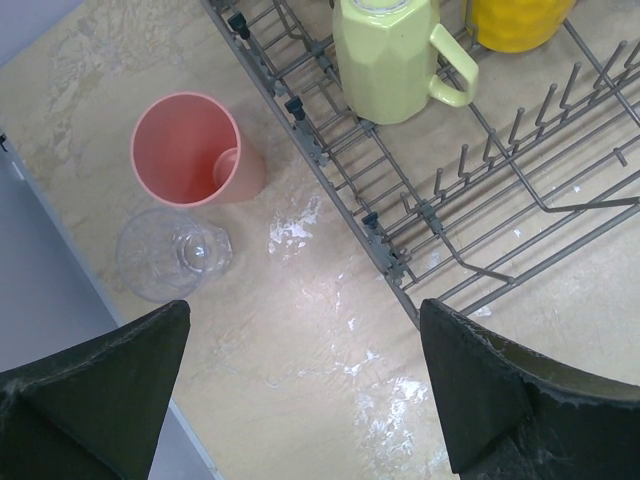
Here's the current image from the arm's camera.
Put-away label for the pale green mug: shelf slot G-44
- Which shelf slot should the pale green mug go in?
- Shelf slot G-44
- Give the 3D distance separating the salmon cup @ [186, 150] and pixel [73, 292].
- 232 mm
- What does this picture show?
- A gripper is above a speckled surface with a pink cup, a clear cup lying on its side, and a metal dish rack holding a pale green mug and a yellow item.
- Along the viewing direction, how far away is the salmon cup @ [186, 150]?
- 357 mm
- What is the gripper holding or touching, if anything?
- Nothing
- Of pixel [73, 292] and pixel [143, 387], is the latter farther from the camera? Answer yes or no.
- No
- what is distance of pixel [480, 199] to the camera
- 392 mm
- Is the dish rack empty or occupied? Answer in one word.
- Occupied
